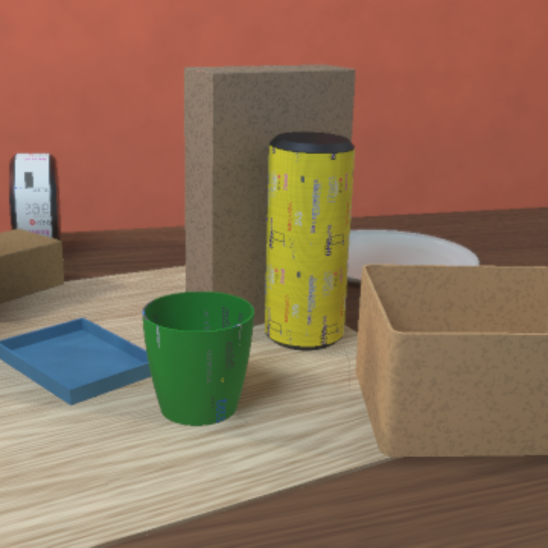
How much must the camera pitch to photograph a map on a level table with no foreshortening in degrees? Approximately 71 deg.
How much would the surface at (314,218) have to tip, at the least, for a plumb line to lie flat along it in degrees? Approximately 0 deg.
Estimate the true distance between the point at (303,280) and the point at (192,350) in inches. Approximately 4.7 inches.
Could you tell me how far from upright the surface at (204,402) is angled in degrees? Approximately 12 deg.
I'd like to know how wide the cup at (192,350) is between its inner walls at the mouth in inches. Approximately 2.2 inches.
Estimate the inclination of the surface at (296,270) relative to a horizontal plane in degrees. Approximately 90 deg.
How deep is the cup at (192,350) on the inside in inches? Approximately 1.9 inches.
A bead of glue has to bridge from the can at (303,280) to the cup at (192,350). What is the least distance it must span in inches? Approximately 2.4 inches.
